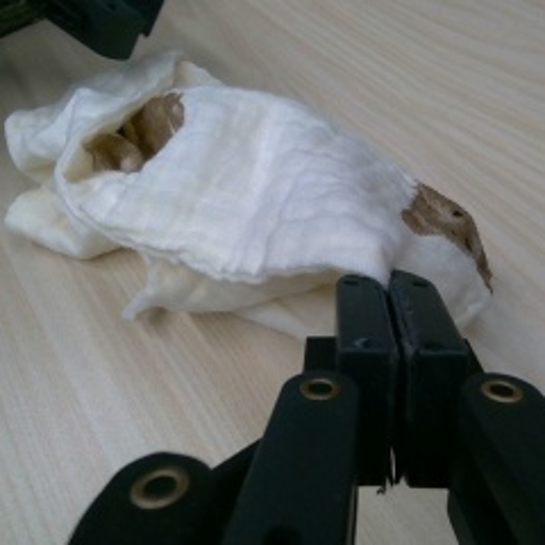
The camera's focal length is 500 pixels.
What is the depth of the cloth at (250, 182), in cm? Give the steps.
Actual size ~ 7.4 cm
Opposite edges: (236, 312), (261, 91)
Size in pixels = sqrt((261 - 236)**2 + (312 - 91)**2) = 222 px
Distance = focal length * actual size / size in pixels = 500 * 7.4 / 222 = 16.7 cm
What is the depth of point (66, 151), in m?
0.178
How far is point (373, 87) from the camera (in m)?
0.245
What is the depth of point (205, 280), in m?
0.150
